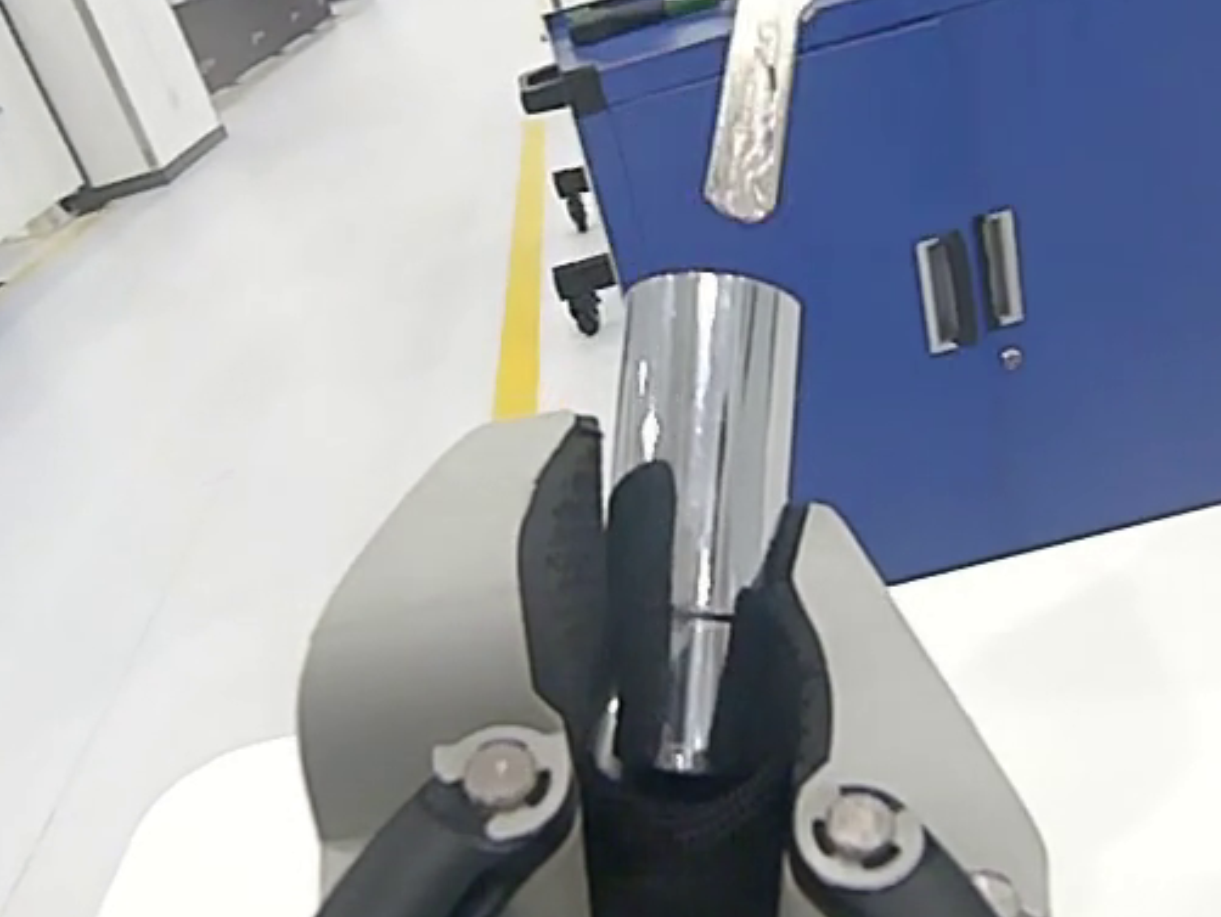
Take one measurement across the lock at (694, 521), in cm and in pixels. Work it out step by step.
Real span ≈ 5.1 cm
Opposite edges: (679, 760), (711, 272)
Span in pixels = √((711 - 679)² + (760 - 272)²) = 489 px
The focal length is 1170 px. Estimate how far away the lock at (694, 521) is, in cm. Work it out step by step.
Distance from the camera = focal length · real span / span in pixels = 1170 · 5.1 / 489 = 12.2 cm
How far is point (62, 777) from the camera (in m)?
1.711
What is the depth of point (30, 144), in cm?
533.2
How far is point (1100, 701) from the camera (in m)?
0.481
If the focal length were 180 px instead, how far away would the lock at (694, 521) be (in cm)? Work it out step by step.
Distance from the camera = focal length · real span / span in pixels = 180 · 5.1 / 489 = 1.9 cm
